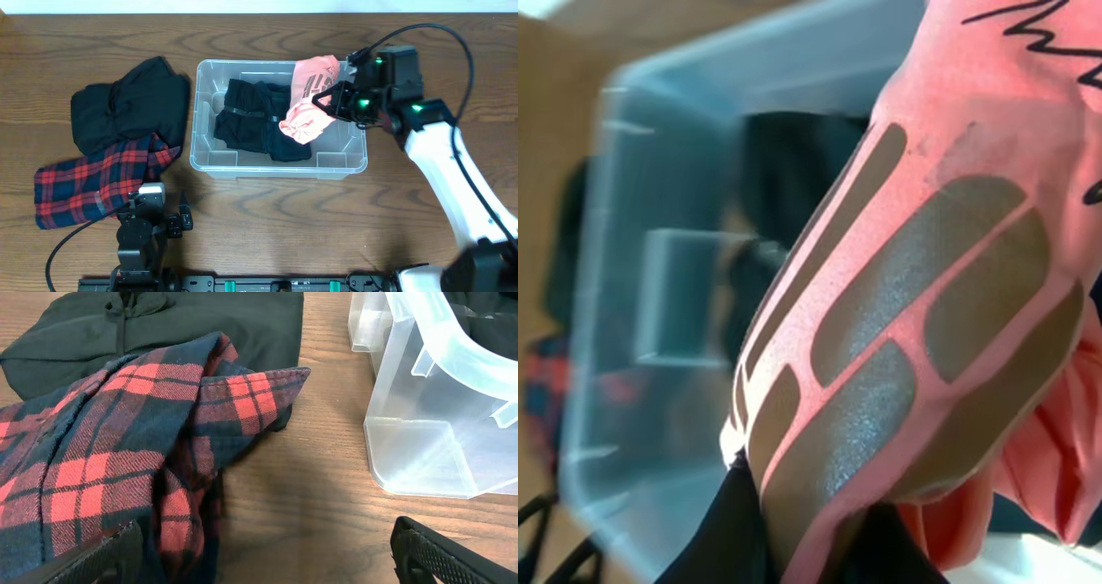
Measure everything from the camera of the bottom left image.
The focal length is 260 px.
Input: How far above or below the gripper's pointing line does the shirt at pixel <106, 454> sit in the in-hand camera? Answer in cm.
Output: Up by 1.4 centimetres.
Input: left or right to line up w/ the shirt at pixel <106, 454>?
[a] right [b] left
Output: b
